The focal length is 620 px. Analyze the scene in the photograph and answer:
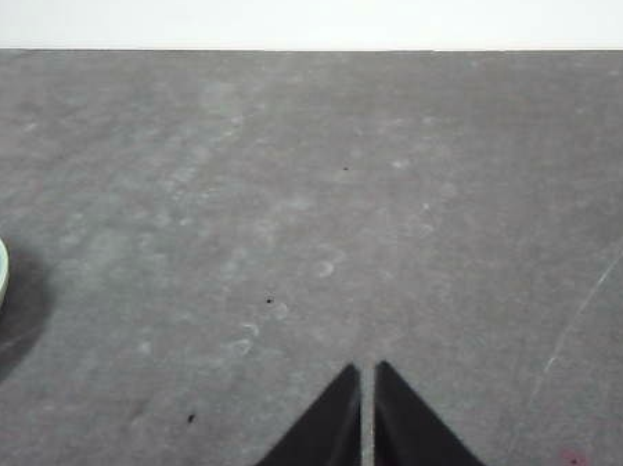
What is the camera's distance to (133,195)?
45.2cm

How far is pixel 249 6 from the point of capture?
2.303ft

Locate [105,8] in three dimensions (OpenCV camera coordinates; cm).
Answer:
(-23.3, -25.6, 73.8)

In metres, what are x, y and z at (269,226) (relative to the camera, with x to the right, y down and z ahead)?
(-0.027, -0.004, 0.403)

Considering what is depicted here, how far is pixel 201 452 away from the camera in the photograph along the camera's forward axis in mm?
257

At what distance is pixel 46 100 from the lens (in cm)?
63.1

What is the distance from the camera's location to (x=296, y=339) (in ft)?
1.015

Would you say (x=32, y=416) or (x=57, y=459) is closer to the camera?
(x=57, y=459)

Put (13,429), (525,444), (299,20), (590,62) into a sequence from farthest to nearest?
(299,20) → (590,62) → (13,429) → (525,444)

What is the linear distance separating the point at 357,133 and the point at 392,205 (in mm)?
121

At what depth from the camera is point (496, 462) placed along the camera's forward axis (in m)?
0.239

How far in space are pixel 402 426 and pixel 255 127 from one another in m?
0.468

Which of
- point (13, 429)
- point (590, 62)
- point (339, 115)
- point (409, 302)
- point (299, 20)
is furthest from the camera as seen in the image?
point (299, 20)

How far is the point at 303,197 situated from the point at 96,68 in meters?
0.391

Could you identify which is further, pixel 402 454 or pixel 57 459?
pixel 57 459

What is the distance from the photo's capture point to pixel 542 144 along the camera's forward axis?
18.55 inches

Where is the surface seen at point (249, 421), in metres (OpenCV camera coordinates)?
(-0.026, 0.080, 0.269)

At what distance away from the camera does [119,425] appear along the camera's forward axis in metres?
0.275

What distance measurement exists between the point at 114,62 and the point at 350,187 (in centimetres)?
41.0

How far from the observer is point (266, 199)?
0.432m

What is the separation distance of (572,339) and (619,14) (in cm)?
47.7

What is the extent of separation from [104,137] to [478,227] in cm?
32.9

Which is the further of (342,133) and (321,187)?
(342,133)
